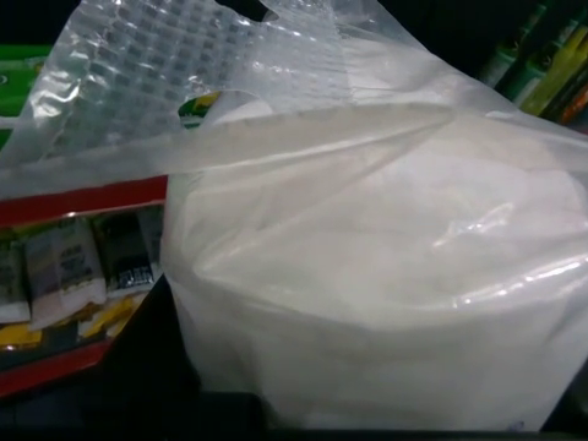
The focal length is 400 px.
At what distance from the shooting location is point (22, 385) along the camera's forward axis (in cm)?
64.9

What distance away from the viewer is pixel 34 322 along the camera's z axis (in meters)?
0.66

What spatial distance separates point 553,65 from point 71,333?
0.96 meters

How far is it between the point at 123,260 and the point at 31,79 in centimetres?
41.8

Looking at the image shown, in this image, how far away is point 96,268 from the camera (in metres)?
0.68

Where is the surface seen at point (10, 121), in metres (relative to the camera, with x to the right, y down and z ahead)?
(-0.211, -0.074, 0.311)

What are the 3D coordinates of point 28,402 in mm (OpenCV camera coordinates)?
(-423, 291, 664)

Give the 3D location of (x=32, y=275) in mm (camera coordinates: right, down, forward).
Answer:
(-429, 90, 682)

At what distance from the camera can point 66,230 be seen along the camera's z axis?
70.2 cm

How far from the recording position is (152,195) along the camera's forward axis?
1.392ft

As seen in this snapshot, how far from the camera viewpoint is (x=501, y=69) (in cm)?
71.1

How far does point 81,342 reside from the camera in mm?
687

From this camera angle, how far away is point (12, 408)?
655mm

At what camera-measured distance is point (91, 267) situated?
679 mm
